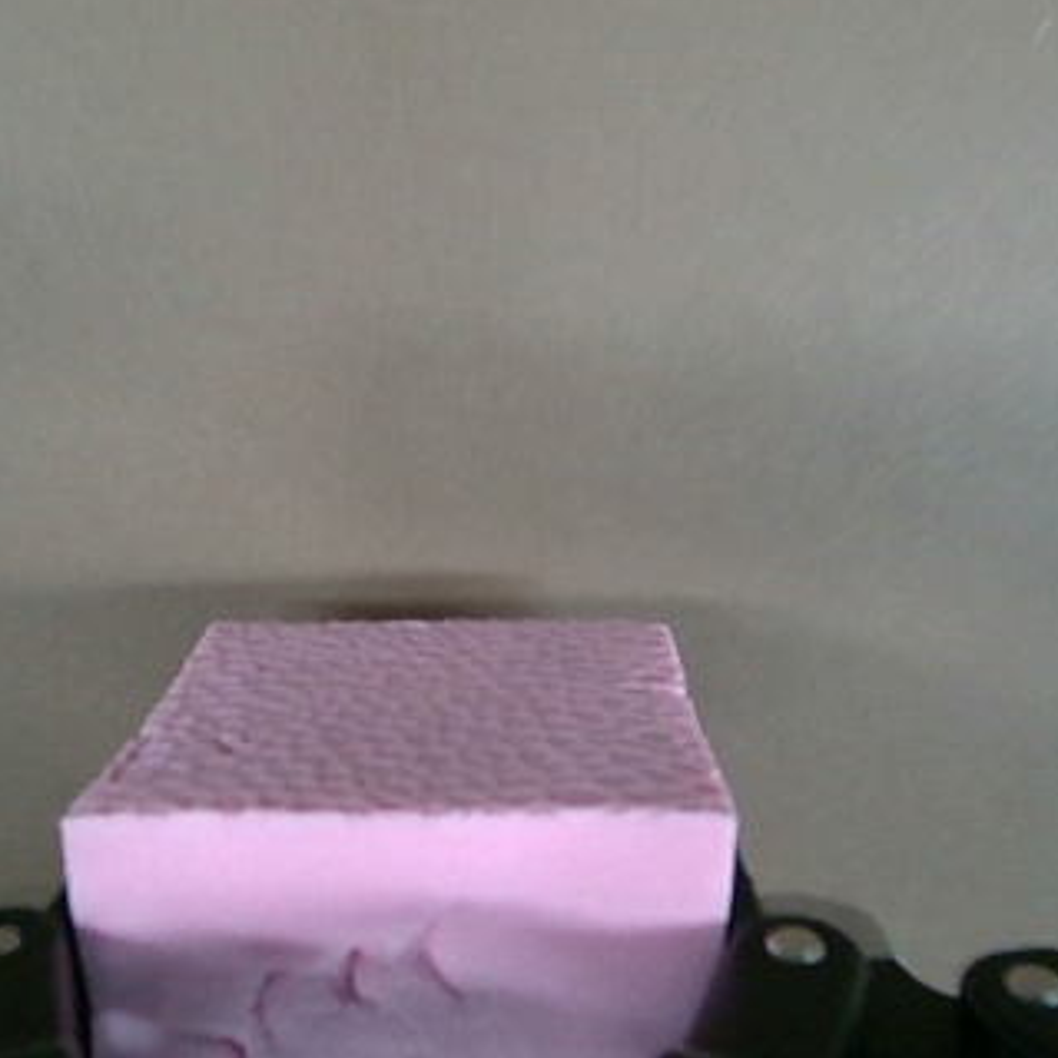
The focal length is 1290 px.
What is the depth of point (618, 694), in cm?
13.6
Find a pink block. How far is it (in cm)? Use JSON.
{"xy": [406, 867], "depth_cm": 11.0}
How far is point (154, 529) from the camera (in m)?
0.192
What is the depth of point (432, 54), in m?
0.192
